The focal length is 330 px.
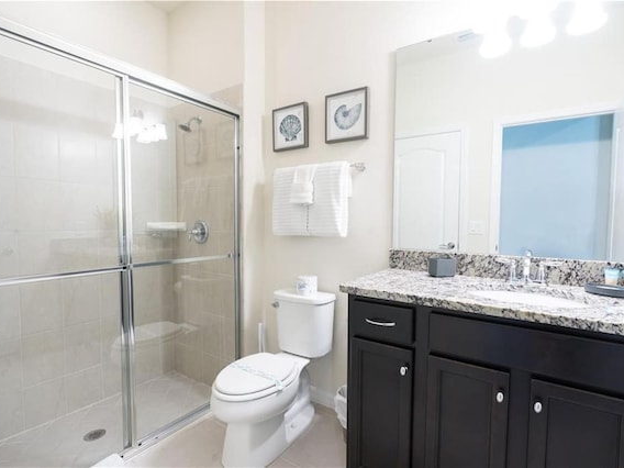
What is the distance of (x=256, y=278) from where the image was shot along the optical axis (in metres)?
2.21

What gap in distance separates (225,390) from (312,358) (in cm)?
65

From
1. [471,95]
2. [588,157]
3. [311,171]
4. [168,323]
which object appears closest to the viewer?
[588,157]

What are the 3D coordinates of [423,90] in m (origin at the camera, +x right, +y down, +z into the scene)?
(0.57, -0.73, 1.64)

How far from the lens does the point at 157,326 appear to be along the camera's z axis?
213 cm

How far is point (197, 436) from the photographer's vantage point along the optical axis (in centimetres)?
176

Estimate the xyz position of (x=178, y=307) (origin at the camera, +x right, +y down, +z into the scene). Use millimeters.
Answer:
(-906, 497, 2227)

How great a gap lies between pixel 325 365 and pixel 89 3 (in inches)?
108

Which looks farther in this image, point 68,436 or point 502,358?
point 68,436

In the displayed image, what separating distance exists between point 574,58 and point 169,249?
2.27 meters

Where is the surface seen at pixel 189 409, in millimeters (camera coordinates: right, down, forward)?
(-740, 1062, 1982)

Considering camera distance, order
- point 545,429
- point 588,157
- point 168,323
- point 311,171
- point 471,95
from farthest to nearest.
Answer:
point 168,323 > point 311,171 > point 471,95 > point 588,157 > point 545,429

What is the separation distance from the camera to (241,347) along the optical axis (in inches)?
85.7

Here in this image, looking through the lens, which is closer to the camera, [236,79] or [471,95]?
[471,95]

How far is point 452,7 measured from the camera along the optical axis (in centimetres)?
156

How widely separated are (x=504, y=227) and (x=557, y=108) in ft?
1.77

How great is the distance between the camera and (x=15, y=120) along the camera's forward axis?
1682mm

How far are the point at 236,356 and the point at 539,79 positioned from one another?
226 centimetres

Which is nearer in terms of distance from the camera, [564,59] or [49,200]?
[564,59]

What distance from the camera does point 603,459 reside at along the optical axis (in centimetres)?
91

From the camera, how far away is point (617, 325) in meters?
0.86

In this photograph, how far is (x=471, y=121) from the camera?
5.03 ft

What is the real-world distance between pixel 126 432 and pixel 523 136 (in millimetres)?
2375
